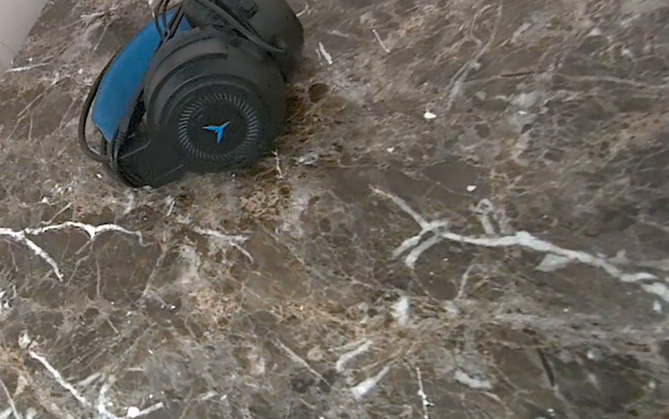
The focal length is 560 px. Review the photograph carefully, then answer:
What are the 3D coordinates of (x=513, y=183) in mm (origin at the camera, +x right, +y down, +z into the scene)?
(90, -15, 354)

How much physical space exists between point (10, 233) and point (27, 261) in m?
0.053

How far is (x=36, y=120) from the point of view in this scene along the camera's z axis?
0.573 m

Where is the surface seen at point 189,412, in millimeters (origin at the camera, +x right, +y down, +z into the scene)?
(-91, 119, 352)

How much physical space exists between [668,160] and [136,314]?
12.45 inches

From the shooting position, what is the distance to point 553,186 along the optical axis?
1.137 ft

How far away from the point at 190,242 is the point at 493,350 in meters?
0.203

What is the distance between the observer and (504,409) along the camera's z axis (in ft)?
1.002

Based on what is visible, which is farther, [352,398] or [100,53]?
[100,53]

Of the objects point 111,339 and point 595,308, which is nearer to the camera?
point 595,308

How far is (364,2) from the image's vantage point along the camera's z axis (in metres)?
0.461

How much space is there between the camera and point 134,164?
1.323 feet

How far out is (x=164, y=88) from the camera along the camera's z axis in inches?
14.17

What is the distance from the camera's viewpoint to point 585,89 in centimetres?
36.6

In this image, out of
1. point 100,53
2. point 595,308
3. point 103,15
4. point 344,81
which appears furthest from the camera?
point 103,15

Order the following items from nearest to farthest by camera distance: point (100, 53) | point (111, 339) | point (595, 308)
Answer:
point (595, 308), point (111, 339), point (100, 53)

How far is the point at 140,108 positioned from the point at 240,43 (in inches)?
3.70

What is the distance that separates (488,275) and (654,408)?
3.11 inches

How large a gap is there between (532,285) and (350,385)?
101 millimetres

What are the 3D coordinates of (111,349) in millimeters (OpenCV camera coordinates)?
(-160, 97, 393)

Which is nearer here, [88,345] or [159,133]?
[159,133]

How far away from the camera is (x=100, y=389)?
0.381m

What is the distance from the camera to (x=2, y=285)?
46.7cm
